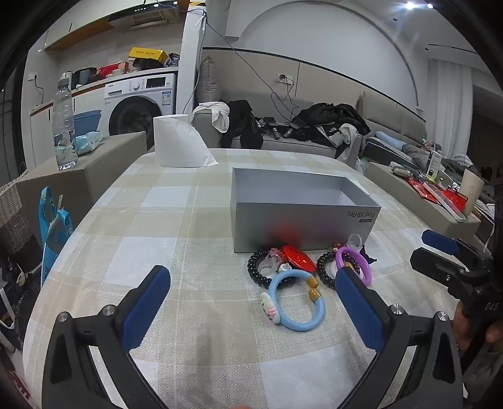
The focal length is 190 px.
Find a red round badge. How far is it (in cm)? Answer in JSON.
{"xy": [299, 258], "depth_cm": 18.7}
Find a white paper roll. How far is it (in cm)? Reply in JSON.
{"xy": [176, 145], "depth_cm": 39.6}
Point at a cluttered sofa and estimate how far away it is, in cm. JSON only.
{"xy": [283, 142], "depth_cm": 127.8}
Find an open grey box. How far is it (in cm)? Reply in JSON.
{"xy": [302, 226], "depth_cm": 20.3}
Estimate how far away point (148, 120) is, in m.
1.165
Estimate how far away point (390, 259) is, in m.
0.216
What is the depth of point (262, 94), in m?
1.598
